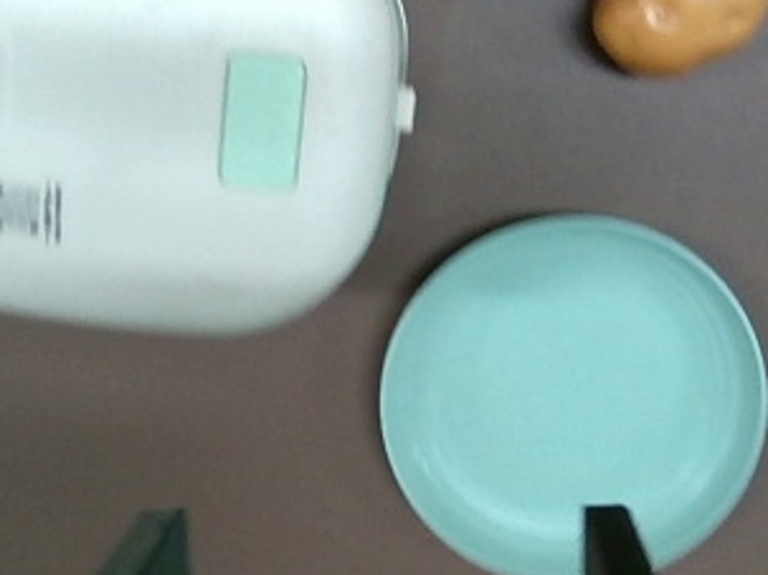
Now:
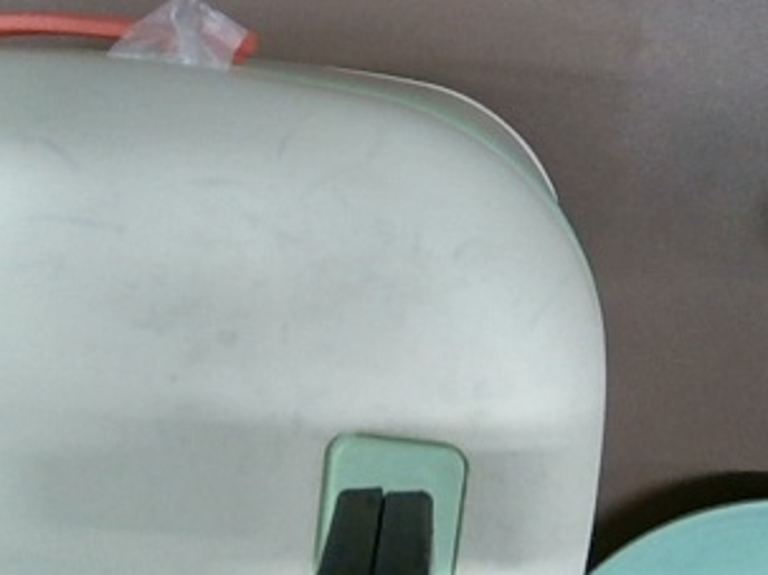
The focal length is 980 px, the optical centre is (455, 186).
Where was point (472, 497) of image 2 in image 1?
[310, 92]
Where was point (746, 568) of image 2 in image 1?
[547, 278]
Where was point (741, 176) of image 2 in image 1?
out of view
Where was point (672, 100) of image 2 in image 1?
out of view
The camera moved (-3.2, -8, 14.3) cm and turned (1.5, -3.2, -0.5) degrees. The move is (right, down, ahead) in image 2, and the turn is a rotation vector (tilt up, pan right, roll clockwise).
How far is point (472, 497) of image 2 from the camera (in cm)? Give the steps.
In image 1: (310, 92)
Lens distortion: small
Without the rotation = (310, 92) rotated by (-1.5, 3.2, 0.5) degrees = (366, 117)
Shift in y = 117 - 497 = -380 px
Pixels from centre = 117 - 186 = -69 px
Depth = (focal length * move down - pixels from centre * move ahead) / shift = (980 * (-8) - (-69) * 14.3) / (-380) = (-7840 - (-986.7)) / (-380) = -6853.3 / (-380) = 18.0 cm
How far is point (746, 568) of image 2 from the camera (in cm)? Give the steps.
In image 1: (547, 278)
Lens distortion: small
Without the rotation = (547, 278) rotated by (-1.5, 3.2, 0.5) degrees = (602, 306)
Shift in y = 306 - 568 = -262 px
Pixels from centre = 306 - 186 = 120 px
Depth = (focal length * move down - pixels from centre * move ahead) / shift = (980 * (-8) - 120 * 14.3) / (-262) = (-7840 - 1716) / (-262) = -9556 / (-262) = 36.5 cm
